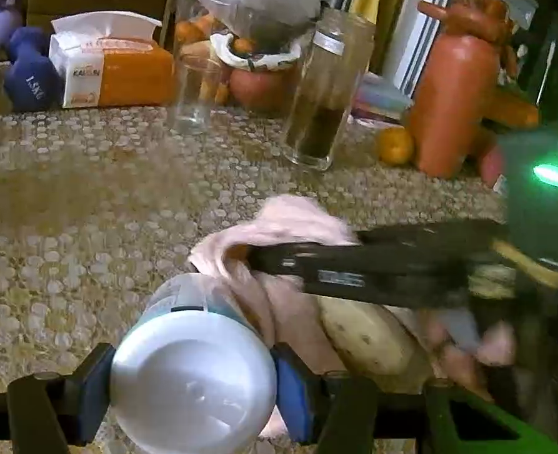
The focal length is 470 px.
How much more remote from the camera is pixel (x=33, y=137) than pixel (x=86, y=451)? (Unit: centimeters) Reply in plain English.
Just about 20.8 cm.
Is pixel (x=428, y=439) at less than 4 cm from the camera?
No
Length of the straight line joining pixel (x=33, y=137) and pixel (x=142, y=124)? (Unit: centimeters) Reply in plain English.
12.6 cm or so.
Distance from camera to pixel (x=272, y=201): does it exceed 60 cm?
No
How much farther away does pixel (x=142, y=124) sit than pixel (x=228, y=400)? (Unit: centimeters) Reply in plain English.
Roughly 37.3 cm farther from the camera.
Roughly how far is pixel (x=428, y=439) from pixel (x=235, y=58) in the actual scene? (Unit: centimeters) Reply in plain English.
I get 54.6 cm.
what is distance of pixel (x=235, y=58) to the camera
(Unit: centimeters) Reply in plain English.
It's roughly 55.6 cm from the lens.
